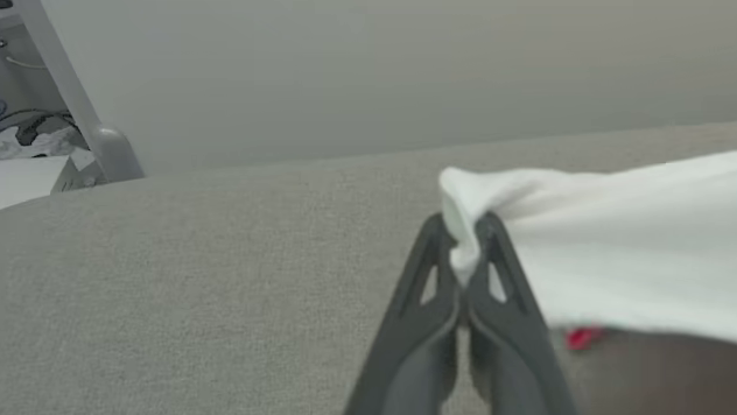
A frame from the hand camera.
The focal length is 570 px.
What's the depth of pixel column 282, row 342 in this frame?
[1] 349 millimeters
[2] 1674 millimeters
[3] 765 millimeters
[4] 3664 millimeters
[1] 349 millimeters
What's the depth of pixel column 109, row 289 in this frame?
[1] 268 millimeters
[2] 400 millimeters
[2] 400 millimeters
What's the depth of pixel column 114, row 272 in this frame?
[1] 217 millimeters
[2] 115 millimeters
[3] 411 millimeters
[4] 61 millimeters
[3] 411 millimeters
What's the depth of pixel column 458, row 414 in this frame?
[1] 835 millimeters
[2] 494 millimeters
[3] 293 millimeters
[3] 293 millimeters
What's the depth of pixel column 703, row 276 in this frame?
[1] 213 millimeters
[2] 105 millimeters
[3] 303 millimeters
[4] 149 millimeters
[2] 105 millimeters
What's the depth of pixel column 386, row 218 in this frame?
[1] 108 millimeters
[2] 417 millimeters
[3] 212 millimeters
[2] 417 millimeters
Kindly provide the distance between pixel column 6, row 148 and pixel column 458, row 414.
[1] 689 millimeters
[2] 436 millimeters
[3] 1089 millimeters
[3] 1089 millimeters
